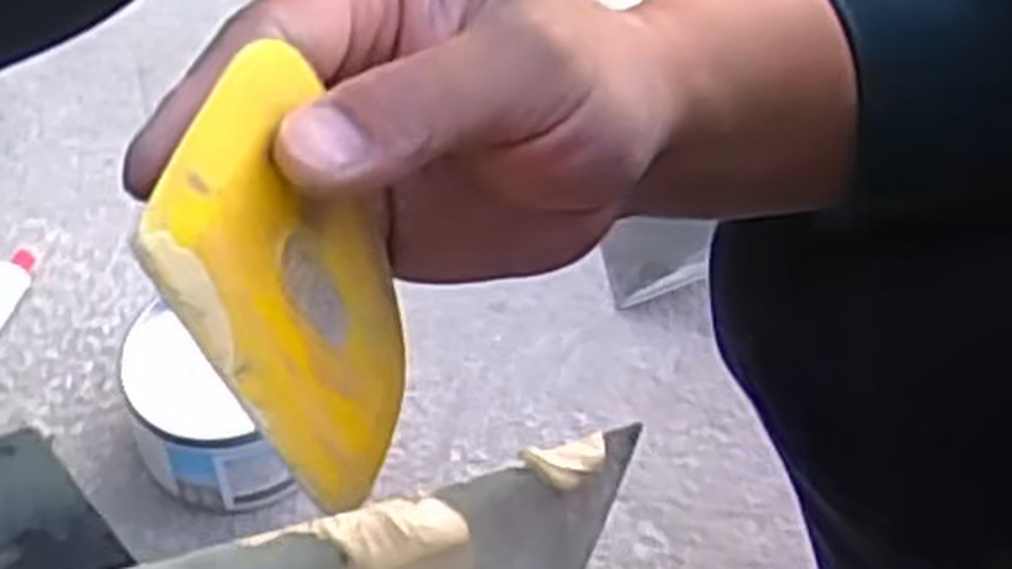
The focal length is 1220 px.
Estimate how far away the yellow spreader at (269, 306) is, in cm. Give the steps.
Opposite edges: (203, 103), (361, 505)
Actual span ≈ 9.2 cm
Span in the image = √((361 - 203)² + (505 - 103)²) = 432 px
Depth = focal length · actual span / span in the image = 1220 · 9.2 / 432 = 26.0 cm
